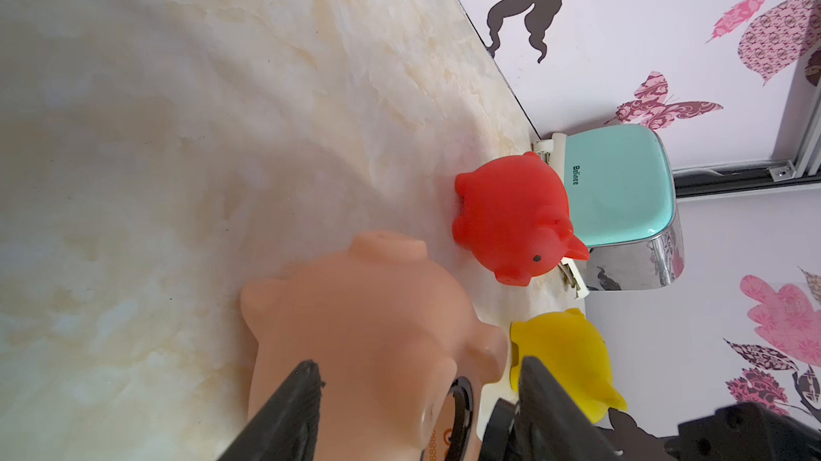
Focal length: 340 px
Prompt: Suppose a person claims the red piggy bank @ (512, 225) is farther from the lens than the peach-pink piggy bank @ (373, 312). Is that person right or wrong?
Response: Right.

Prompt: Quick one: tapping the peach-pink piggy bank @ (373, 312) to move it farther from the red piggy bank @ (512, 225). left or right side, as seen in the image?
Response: Right.

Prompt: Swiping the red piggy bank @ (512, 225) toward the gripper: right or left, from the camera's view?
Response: Left.

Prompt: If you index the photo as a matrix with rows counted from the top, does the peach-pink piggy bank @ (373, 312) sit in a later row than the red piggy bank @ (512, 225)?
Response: Yes.

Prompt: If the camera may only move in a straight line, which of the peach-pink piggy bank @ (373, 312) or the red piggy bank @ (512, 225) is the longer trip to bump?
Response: The red piggy bank.

